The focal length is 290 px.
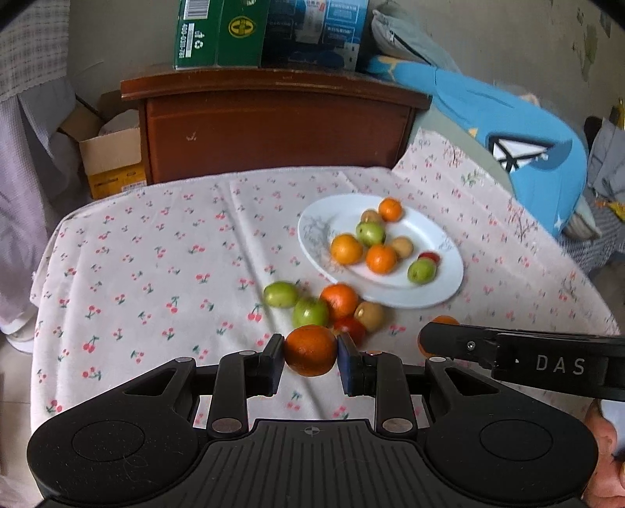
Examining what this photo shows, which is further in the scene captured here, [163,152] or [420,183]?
[420,183]

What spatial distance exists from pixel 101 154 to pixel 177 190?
0.710ft

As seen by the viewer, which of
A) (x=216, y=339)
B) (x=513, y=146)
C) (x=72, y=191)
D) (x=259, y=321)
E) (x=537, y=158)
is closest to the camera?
(x=216, y=339)

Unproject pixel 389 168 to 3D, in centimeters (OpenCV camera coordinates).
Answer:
(14.9, -19.8, 53.5)

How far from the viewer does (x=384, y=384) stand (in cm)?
8.1

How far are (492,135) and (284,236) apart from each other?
0.343m

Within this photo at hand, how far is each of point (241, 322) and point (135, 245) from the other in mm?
165

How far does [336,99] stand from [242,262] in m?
0.292

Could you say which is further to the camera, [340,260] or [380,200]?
[380,200]

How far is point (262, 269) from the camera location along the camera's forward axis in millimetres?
292

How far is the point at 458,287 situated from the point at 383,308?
9.7cm

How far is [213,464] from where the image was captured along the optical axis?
0.047 metres

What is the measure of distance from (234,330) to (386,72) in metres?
0.594

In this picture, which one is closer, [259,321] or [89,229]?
[259,321]

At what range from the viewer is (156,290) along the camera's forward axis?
0.250m

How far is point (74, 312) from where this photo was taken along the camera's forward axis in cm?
20.7

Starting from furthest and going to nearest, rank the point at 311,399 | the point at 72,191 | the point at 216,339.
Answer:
the point at 72,191, the point at 216,339, the point at 311,399

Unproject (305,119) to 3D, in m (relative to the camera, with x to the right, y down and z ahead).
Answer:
(-0.013, -0.229, 0.403)

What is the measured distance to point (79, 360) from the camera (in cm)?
17.7

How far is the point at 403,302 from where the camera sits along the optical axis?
0.268 metres

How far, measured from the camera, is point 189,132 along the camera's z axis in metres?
0.348

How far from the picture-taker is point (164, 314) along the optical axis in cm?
23.3

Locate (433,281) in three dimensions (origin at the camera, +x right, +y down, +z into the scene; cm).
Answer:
(13.2, 1.3, 30.4)
